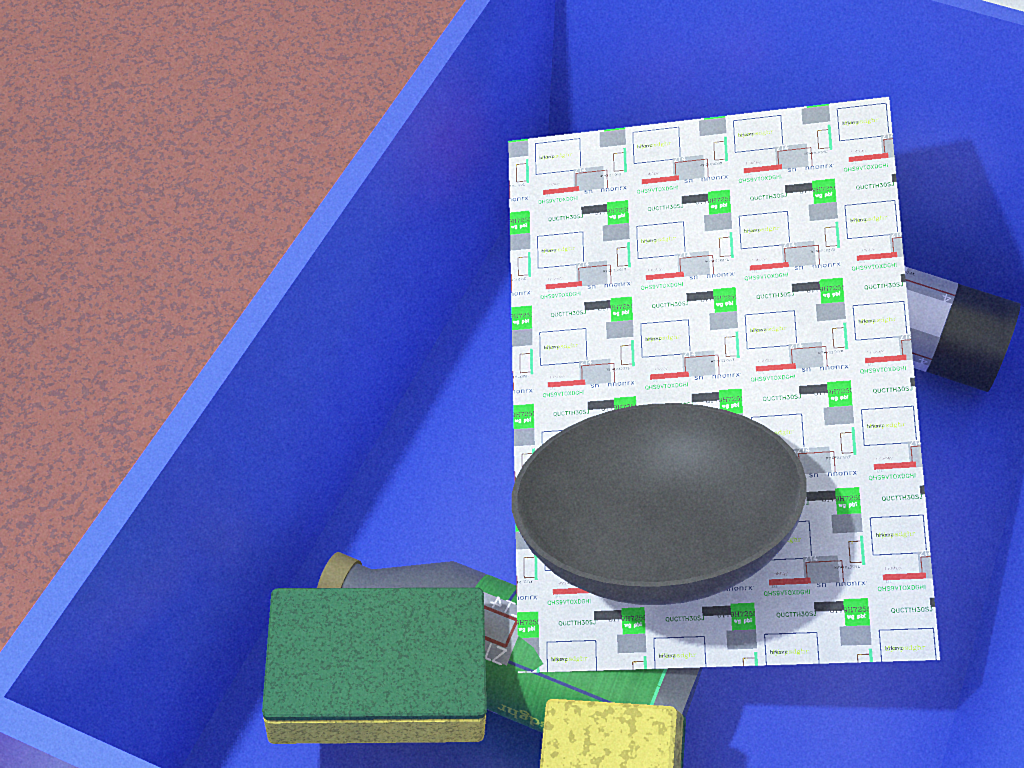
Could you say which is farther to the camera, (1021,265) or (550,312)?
(1021,265)

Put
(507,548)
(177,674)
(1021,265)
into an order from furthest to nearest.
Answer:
(1021,265), (507,548), (177,674)

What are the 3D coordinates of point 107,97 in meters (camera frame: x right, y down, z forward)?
(-0.587, -0.416, 2.081)

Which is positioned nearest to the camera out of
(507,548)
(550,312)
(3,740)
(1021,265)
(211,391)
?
(3,740)

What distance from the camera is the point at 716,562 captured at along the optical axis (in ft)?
2.27

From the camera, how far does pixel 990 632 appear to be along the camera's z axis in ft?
2.54

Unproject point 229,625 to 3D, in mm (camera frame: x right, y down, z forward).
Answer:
(-151, 129, 766)

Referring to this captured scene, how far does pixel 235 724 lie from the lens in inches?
30.88

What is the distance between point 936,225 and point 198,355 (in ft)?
3.57

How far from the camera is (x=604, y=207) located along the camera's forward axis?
0.79 metres

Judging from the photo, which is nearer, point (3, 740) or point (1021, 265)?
point (3, 740)

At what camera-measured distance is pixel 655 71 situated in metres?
0.95

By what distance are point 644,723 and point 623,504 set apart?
0.11 metres

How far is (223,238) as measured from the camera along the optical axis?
192.0 cm

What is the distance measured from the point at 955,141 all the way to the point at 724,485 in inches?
12.24

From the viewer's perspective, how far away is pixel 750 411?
2.446 ft

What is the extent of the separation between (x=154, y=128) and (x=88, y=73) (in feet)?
0.53

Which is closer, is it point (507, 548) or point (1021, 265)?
point (507, 548)

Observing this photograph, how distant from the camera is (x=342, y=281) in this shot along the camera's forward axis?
2.465 ft

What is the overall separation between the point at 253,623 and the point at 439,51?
1.096ft

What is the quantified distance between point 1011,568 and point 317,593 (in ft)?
1.23

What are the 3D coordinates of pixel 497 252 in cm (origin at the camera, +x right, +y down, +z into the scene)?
(-1.0, -9.1, 99.5)

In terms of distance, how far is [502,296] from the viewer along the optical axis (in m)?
0.97
